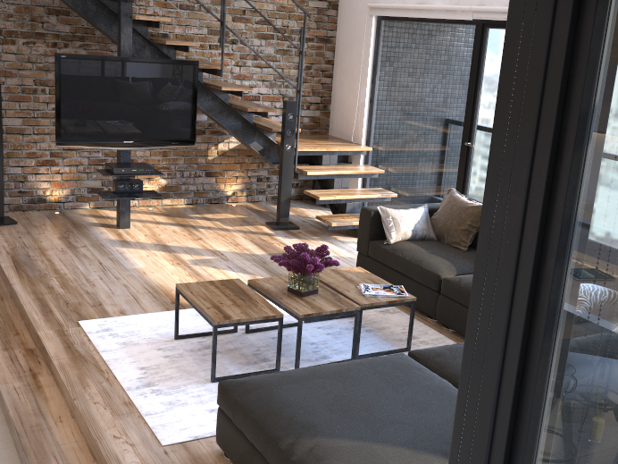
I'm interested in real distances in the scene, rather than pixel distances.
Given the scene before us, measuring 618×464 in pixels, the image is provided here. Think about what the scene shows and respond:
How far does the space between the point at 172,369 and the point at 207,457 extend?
93 cm

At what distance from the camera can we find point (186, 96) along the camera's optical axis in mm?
7000

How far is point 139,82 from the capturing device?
6.78 meters

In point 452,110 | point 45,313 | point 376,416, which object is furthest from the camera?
point 452,110

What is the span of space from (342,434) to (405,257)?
2.75 metres

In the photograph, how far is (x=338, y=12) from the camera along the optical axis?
855 centimetres

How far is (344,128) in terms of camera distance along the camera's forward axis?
8.58m

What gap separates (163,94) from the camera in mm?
6902

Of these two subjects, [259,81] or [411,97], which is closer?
[411,97]

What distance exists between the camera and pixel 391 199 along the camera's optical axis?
7981mm

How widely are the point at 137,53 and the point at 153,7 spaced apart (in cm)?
68

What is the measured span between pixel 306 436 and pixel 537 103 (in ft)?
6.78

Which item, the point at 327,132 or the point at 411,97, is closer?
the point at 411,97

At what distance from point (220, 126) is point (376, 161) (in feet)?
5.43

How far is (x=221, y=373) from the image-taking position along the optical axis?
4350 millimetres

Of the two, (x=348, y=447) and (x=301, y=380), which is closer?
(x=348, y=447)

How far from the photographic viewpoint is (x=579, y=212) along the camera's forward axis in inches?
47.3

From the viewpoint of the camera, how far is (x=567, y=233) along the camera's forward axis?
3.99 ft

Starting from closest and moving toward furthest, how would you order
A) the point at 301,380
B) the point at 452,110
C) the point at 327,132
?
1. the point at 301,380
2. the point at 452,110
3. the point at 327,132

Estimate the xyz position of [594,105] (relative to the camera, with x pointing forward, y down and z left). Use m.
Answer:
(1.17, -0.19, -0.42)

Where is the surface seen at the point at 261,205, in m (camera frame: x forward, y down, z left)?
(8.54, -0.29, 0.51)

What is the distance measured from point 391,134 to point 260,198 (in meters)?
1.67

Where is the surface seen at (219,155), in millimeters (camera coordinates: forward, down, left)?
(8324, -800, 934)
